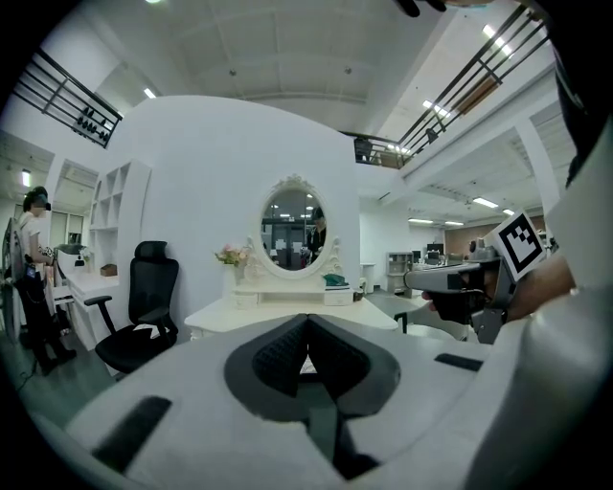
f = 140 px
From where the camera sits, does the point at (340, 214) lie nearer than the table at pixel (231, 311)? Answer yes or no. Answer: no
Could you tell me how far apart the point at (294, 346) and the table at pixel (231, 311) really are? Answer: It's about 30.5 inches.
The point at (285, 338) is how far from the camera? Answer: 2.9 inches from the camera.
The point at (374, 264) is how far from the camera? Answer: About 162.5 inches from the camera.
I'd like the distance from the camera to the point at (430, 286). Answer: The point at (430, 286) sits about 6.0 inches away.
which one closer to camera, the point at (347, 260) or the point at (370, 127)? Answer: The point at (347, 260) is closest.
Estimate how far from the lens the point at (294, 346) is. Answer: 3.2 inches from the camera.
